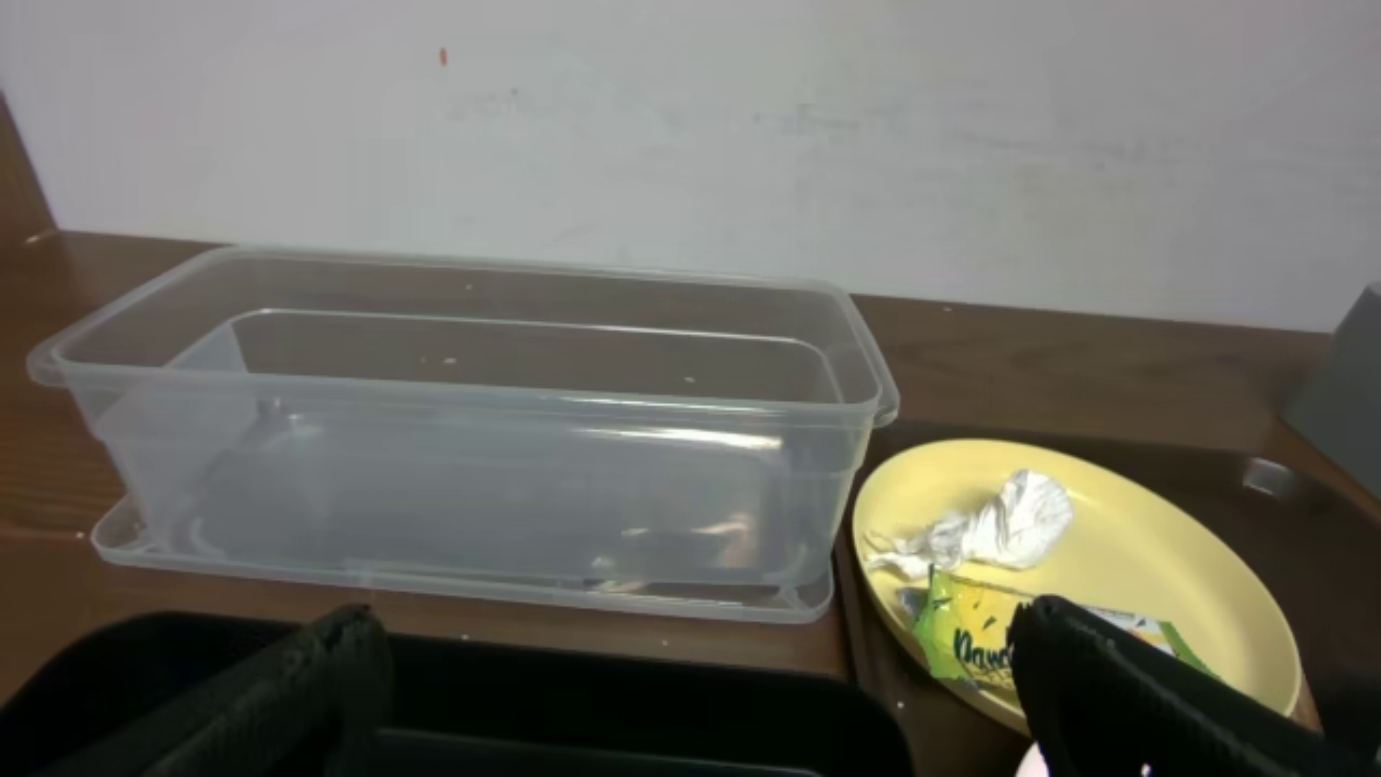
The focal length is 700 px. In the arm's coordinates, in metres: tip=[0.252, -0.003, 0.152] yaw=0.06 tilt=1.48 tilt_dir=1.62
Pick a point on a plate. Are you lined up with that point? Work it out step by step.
Plate: pixel (1123, 542)
Where the gripper would land if lowered vertically: below the image
Offset right in the image ≈ 0.234 m
Offset up in the image ≈ 0.197 m
Image right, in the arm's axes = (cos(yaw), sin(yaw)) = (cos(0.06), sin(0.06)) = (0.998, 0.060)
Image up, in the arm's axes = (-sin(yaw), cos(yaw)) = (-0.060, 0.998)
Move = offset right × image right + offset up × image up = 0.234 × (0.998, 0.060) + 0.197 × (-0.060, 0.998) = (0.222, 0.211) m
Goal = tip + move = (0.252, -0.003) + (0.222, 0.211) = (0.474, 0.208) m
Length of the move = √(0.222² + 0.211²) = 0.306 m
Lined up (within 0.02 m)? 0.306 ≥ 0.02, so no
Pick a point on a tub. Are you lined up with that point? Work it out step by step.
Tub: pixel (465, 434)
Where the gripper would land if lowered vertically: below the image
Offset right in the image ≈ -0.079 m
Offset up in the image ≈ 0.153 m
Image right, in the arm's axes = (cos(yaw), sin(yaw)) = (cos(0.06), sin(0.06)) = (0.998, 0.060)
Image up, in the arm's axes = (-sin(yaw), cos(yaw)) = (-0.060, 0.998)
Move = offset right × image right + offset up × image up = -0.079 × (0.998, 0.060) + 0.153 × (-0.060, 0.998) = (-0.088, 0.148) m
Goal = tip + move = (0.252, -0.003) + (-0.088, 0.148) = (0.164, 0.145) m
Length of the move = √((-0.088)² + 0.148²) = 0.172 m
Lined up (within 0.02 m)? 0.172 ≥ 0.02, so no
